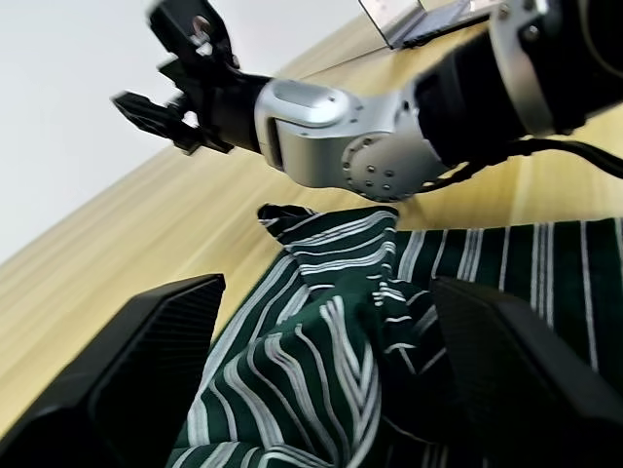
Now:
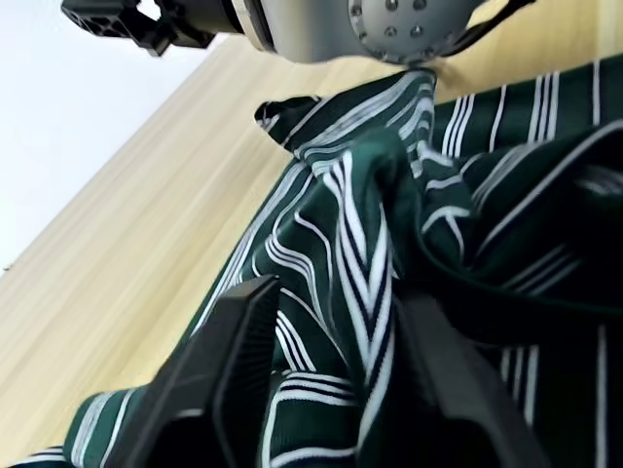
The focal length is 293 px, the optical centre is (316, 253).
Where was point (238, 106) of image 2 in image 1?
[238, 178]
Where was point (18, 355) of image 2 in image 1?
out of view
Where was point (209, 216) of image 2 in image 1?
hidden
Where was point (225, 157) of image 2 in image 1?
[221, 225]
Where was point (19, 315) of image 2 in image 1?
out of view
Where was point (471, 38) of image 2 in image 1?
[428, 189]
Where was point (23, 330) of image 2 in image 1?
out of view
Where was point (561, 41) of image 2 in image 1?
[488, 200]
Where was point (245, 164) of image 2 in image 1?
[240, 236]
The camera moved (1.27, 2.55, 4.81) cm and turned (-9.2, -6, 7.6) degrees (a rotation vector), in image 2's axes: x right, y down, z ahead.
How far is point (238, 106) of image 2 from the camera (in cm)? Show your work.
Same point in image 1: (238, 178)
Lens distortion: small
Without the rotation = (238, 178) rotated by (9.2, 6, -7.6) degrees = (254, 137)
Shift in y = 137 − 106 = 31 px
Pixels from centre = 137 − 253 = -116 px
Depth = (focal length × move down − pixels from centre × move ahead) ÷ shift = (293 × 2.55 − (-116) × 4.81) ÷ 31 = (747.15 − (-557.96)) ÷ 31 = 1305.11 ÷ 31 = 42.1 cm
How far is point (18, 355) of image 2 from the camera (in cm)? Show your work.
Same point in image 1: out of view, so can't triangulate
Depth by eye ≈ 30.8 cm
